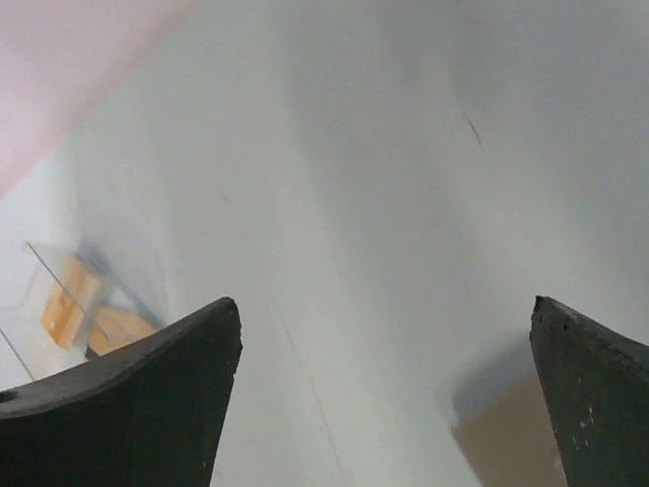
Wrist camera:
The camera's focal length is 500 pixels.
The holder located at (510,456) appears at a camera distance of 272 millimeters.
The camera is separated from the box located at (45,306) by 591 millimeters.
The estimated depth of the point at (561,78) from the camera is 292 millimeters.
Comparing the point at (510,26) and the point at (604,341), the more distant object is the point at (510,26).
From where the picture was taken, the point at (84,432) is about 78 millimeters away.
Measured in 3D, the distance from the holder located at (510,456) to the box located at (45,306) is 527 millimeters.
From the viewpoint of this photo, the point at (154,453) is 99 millimeters away.
